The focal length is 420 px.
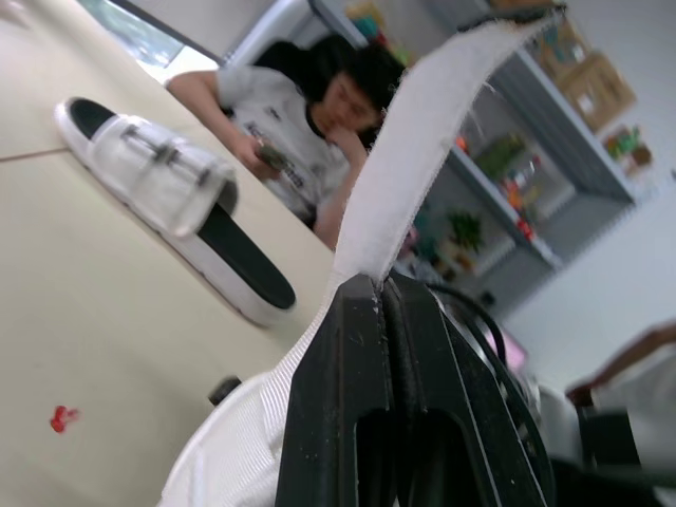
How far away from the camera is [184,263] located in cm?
35.1

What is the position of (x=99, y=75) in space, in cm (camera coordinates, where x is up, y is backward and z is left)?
(20.8, -48.4, 28.2)

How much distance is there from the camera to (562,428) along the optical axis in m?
0.299

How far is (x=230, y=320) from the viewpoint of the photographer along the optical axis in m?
0.347

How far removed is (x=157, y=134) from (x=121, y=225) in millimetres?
82

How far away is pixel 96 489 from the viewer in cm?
17.6

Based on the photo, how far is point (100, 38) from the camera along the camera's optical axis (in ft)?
1.886

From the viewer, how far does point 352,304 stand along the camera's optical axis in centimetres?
7.5

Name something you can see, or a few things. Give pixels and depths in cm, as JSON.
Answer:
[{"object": "person", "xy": [306, 111], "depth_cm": 108.5}]

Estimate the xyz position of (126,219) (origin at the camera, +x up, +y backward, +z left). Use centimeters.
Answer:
(2.6, -33.2, 17.1)

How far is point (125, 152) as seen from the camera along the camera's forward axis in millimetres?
332

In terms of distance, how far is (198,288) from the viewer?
341mm

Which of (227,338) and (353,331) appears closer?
(353,331)

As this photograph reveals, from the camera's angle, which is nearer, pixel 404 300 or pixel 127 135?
pixel 404 300

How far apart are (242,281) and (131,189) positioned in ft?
0.384

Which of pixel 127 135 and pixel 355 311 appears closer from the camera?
pixel 355 311

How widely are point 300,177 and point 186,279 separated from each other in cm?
75.1
